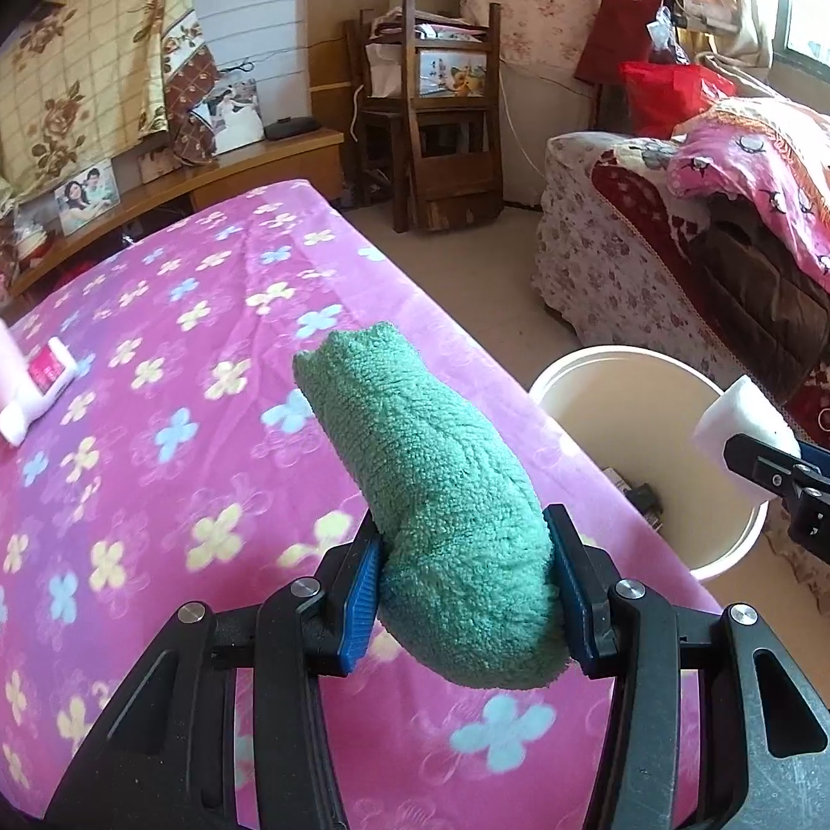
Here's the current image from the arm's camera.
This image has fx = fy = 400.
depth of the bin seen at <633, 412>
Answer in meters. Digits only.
0.468

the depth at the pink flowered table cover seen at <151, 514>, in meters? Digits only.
0.180

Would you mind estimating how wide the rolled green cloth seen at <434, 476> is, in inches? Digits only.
1.7

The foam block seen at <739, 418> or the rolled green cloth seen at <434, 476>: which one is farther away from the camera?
foam block

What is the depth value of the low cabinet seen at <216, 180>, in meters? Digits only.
0.909

